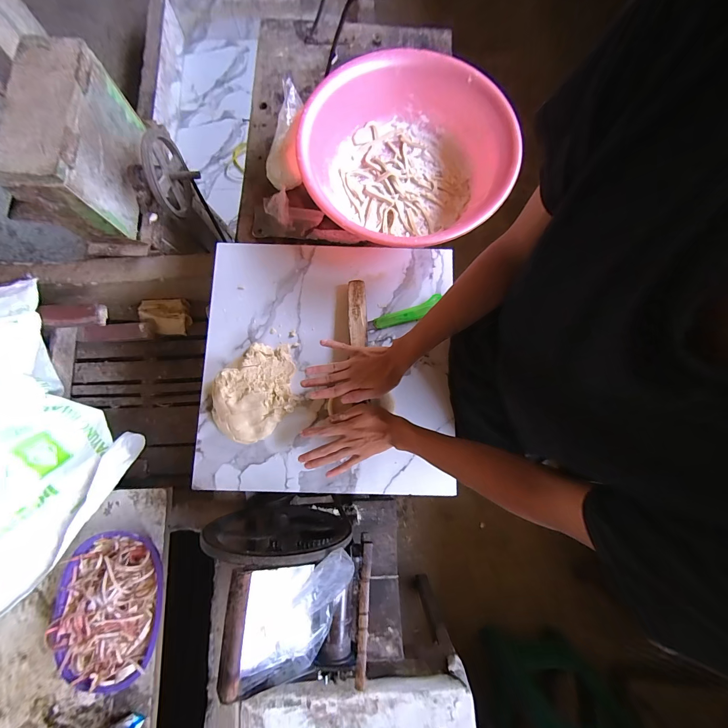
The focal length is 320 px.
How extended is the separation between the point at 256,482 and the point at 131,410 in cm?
67.3

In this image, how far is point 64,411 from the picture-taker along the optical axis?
2.439 ft

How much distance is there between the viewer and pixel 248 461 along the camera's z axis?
600 millimetres

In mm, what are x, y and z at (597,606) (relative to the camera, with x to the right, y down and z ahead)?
(893, 927, 1210)

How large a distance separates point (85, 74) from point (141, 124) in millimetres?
183

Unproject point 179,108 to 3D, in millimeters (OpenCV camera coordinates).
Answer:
(-972, -1341, 1664)

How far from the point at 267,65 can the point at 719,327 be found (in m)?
1.03

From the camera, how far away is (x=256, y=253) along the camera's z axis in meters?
0.67

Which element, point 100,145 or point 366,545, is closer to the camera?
point 366,545

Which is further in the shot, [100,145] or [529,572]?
[529,572]

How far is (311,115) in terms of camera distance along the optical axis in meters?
0.64

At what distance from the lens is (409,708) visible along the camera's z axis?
733mm

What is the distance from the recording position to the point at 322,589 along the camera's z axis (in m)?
0.50

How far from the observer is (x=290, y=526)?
23.18 inches

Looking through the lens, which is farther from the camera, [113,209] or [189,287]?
[189,287]

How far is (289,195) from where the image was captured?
2.297 ft

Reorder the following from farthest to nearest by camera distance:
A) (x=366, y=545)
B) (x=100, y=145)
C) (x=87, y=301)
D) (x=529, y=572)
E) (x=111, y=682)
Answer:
(x=529, y=572) → (x=87, y=301) → (x=100, y=145) → (x=111, y=682) → (x=366, y=545)

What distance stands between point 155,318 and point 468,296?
0.98m

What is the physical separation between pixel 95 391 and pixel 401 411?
100.0 centimetres

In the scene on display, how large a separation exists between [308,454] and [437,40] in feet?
3.38

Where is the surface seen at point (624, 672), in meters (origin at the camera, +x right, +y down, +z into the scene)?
(0.904, 1.071, 1.100)

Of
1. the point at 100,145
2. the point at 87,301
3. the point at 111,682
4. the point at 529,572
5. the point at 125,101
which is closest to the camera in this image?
the point at 111,682

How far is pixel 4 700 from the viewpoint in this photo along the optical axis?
27.99 inches
